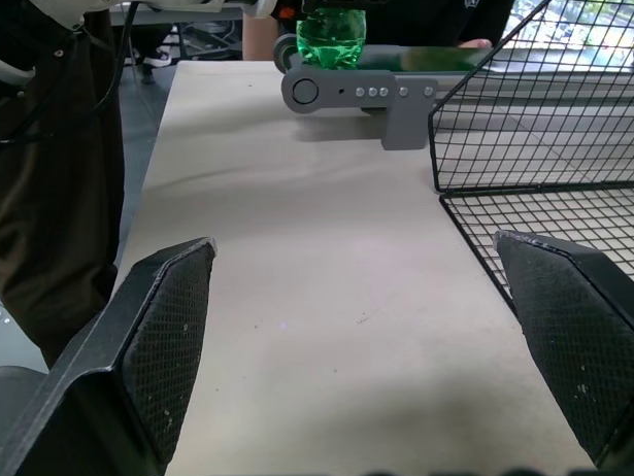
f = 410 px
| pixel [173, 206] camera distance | 0.306 m. |
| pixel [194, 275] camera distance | 0.084 m. |
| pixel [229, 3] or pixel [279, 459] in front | Pixel [279, 459]. |
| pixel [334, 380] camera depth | 0.194 m. |
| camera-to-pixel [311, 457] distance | 0.166 m. |
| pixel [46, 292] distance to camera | 0.801 m. |
